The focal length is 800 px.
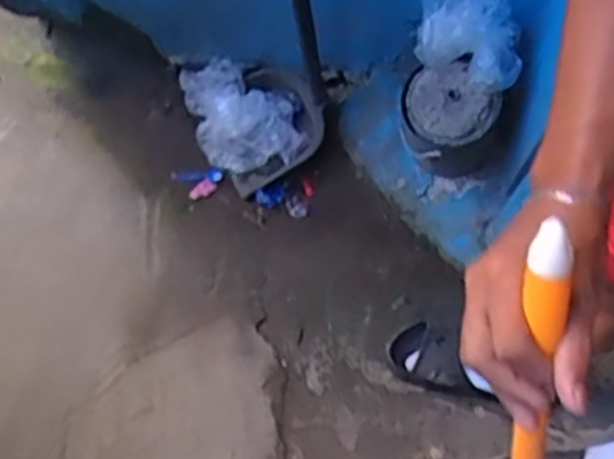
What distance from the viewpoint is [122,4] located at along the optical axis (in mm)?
1689

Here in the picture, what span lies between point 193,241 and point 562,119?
1.228m

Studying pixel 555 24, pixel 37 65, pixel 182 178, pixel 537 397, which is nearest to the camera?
pixel 537 397

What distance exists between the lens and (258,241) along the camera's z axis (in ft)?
5.513

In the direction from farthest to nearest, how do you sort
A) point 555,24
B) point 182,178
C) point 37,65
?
1. point 37,65
2. point 182,178
3. point 555,24

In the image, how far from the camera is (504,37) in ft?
4.530

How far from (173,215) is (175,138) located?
0.235 meters

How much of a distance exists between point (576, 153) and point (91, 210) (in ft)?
4.527

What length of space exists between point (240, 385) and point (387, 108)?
66.3 centimetres

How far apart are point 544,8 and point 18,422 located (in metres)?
1.211

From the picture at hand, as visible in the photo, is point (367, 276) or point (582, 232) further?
point (367, 276)

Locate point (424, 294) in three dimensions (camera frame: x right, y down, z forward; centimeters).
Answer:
(23.2, 12.8, 158.1)

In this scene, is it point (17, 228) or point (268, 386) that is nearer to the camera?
point (268, 386)

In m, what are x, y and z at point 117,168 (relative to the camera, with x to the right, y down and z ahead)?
(-0.415, -0.134, 1.779)

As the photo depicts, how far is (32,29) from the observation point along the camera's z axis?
82.26 inches

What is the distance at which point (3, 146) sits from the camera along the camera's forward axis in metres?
1.823

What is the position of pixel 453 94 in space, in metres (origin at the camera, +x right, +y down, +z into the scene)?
(0.258, -0.238, 1.407)

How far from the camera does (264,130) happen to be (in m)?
1.737

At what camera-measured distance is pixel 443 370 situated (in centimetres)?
145.8

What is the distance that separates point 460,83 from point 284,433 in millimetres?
711

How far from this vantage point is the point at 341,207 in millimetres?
1697

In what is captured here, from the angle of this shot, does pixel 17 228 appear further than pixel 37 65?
No

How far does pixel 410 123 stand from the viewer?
1450mm
